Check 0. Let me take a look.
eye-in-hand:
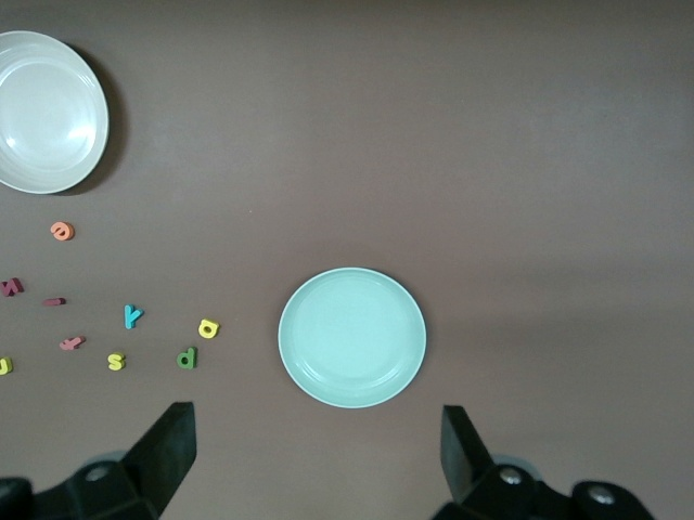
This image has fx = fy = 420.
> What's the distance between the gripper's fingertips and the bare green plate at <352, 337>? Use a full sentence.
The bare green plate at <352, 337> is located 424 millimeters from the end effector's fingertips.
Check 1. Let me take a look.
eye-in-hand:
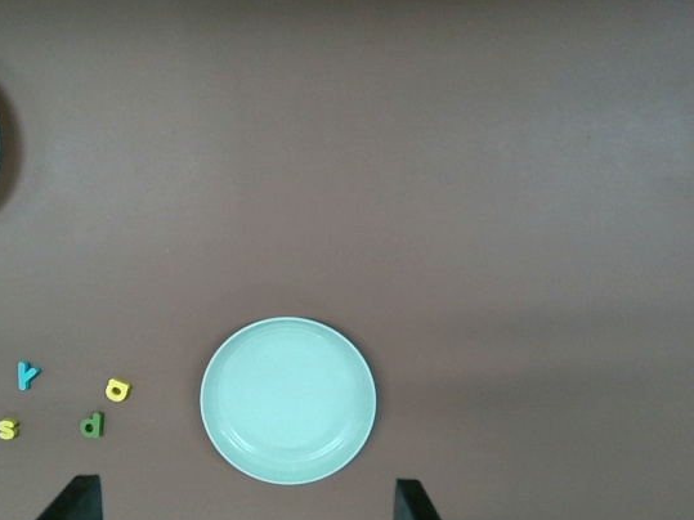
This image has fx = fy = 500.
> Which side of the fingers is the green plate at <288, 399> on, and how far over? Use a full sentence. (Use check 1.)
Relative to the jaws, the side-to-side position of the green plate at <288, 399> is 19 millimeters right.
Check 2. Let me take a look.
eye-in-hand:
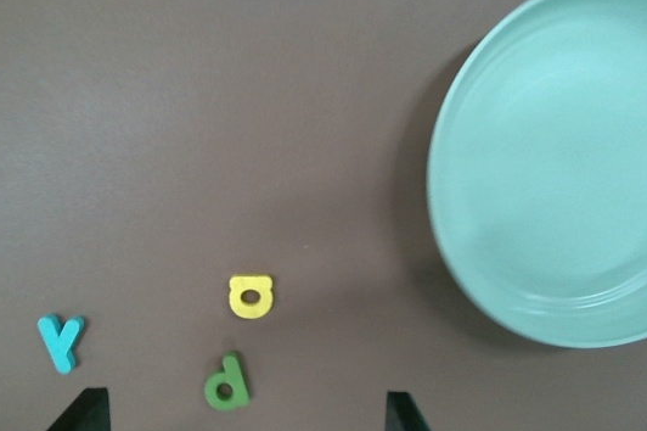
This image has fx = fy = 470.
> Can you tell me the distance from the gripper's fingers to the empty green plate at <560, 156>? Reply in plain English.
Distance from the fingertips to the empty green plate at <560, 156>: 224 millimeters.
